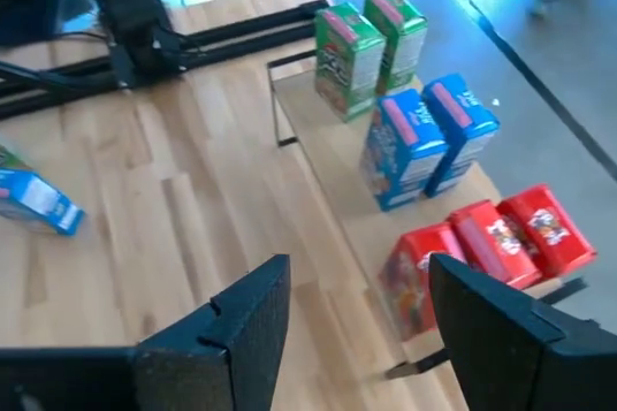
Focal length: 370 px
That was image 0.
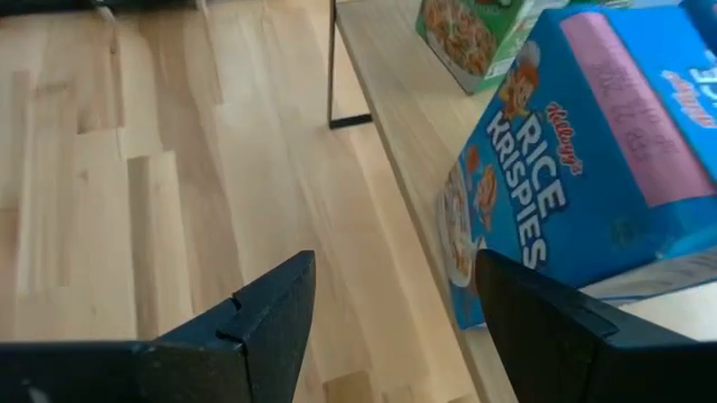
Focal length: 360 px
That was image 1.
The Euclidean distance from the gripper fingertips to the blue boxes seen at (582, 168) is 5.4 cm.
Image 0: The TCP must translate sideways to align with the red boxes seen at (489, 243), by 11.4 cm to the right.
